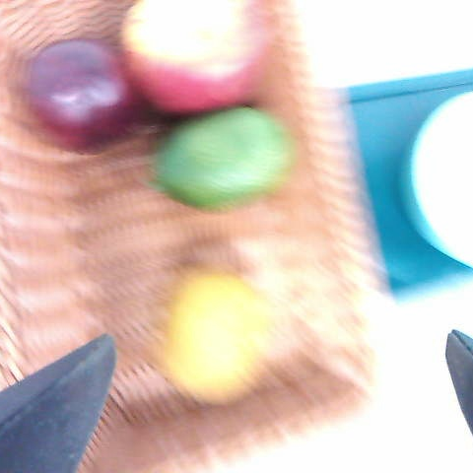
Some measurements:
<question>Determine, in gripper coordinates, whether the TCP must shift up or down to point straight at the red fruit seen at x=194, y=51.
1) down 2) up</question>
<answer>2</answer>
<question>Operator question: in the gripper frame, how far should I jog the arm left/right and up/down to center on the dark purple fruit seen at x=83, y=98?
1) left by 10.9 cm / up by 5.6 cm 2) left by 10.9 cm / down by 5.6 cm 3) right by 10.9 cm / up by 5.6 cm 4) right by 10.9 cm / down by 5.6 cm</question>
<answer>1</answer>
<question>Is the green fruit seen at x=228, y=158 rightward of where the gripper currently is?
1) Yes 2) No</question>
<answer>2</answer>
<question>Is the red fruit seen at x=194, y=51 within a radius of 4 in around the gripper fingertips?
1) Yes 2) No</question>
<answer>2</answer>
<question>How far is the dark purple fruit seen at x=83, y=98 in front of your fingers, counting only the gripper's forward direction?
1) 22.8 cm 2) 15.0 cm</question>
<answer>2</answer>
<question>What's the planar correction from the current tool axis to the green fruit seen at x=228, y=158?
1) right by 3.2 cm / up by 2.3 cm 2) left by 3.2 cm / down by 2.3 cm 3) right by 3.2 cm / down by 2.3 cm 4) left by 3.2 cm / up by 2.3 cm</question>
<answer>4</answer>
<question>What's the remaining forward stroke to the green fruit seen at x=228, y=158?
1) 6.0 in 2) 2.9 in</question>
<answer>1</answer>
